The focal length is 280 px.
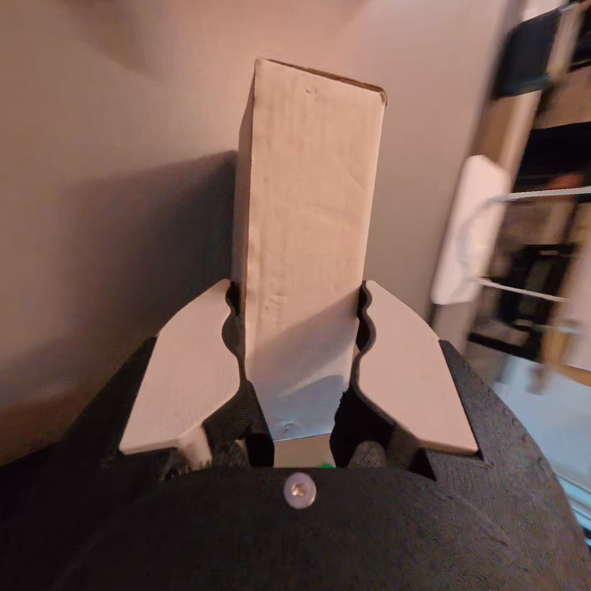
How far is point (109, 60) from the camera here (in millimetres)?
149

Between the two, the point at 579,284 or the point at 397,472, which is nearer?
the point at 397,472

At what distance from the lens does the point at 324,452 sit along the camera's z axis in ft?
1.191

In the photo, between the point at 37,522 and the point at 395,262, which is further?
the point at 395,262

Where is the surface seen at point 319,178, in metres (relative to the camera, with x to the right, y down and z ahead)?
(0.010, -0.045, 0.109)

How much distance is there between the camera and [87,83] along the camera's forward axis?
0.480ft

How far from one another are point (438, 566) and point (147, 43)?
0.780 feet

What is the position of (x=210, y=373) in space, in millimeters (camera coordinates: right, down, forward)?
(-24, 22, 77)

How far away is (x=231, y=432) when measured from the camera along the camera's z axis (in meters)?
0.071

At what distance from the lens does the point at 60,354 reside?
0.165m

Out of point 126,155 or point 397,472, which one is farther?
point 126,155

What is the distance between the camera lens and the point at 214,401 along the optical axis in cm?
6.9

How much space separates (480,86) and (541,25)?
3.56 inches

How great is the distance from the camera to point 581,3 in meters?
1.473

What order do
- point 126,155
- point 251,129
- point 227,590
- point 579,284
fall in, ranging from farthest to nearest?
point 579,284
point 126,155
point 251,129
point 227,590

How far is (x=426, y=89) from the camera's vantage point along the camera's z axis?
0.303 meters

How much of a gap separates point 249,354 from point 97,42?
0.580 ft

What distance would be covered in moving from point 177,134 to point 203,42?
56 millimetres

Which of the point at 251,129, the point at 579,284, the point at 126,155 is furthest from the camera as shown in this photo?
the point at 579,284

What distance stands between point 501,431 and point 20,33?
23.9 centimetres

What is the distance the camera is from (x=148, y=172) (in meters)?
0.171

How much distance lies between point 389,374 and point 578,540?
43 mm

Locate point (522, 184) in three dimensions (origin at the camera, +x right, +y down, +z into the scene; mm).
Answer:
(1559, -760, 1886)
